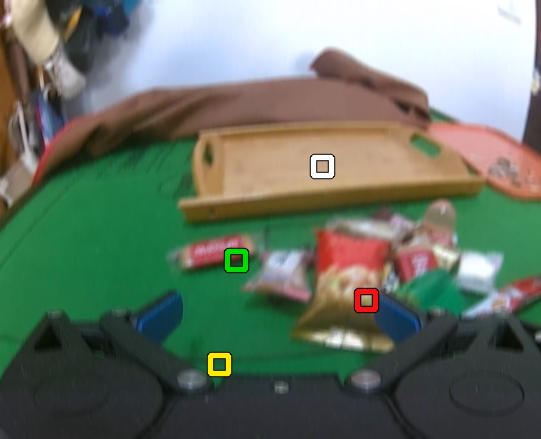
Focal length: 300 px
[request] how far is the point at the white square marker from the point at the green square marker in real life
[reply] about 19.7 cm
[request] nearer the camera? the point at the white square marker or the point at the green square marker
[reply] the point at the green square marker
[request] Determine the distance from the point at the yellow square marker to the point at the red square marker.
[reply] about 9.7 cm
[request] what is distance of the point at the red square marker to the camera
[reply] about 16.6 cm
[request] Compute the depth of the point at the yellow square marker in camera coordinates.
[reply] about 16.5 cm
